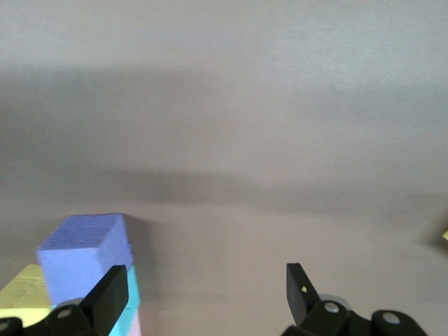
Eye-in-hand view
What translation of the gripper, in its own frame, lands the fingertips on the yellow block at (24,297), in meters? 0.188 meters left / 0.080 meters down / 0.096 meters forward
